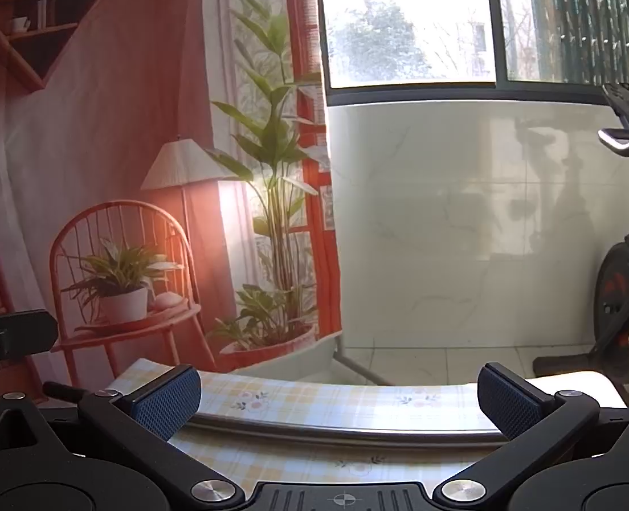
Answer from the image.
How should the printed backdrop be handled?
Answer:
Hold it gently by its edges so it doesn't crease or tear.
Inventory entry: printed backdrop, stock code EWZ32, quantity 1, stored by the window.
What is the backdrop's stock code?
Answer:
EWZ32
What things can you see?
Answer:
Printed backdrop, window, tiled wall, checked cloth, gripper, part of a black machine
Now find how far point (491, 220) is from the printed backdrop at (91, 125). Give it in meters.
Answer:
~1.36 meters.
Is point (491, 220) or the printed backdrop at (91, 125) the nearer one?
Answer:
The printed backdrop at (91, 125).
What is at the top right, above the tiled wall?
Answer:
It is a window with a dark frame.
